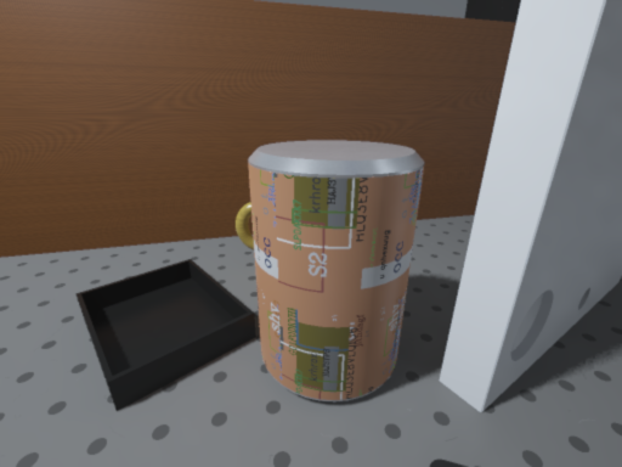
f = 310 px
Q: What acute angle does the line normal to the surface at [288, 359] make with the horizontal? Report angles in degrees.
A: 0°
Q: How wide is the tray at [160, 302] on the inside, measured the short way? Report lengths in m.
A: 0.07 m
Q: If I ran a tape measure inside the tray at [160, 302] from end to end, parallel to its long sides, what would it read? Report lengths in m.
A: 0.09 m
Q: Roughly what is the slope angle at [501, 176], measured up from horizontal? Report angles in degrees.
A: 90°
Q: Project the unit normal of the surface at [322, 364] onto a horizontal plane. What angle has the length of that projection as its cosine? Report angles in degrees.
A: 0°
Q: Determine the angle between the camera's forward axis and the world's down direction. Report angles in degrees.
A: 68°
